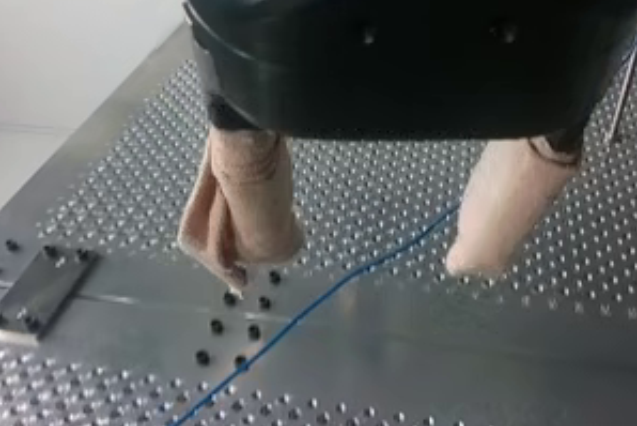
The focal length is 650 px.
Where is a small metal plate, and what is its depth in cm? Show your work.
Position in the image: (24, 313)
Edge pixels: (3, 341), (72, 251)
Apparent size = sqrt((72 - 3)^2 + (341 - 251)^2) = 113 px
Actual size: about 9.8 cm
Distance from the camera = focal length * actual size / apparent size = 650 * 9.8 / 113 = 56.4 cm
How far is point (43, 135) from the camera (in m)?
2.05
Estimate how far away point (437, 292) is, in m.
0.54
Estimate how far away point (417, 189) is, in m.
0.65
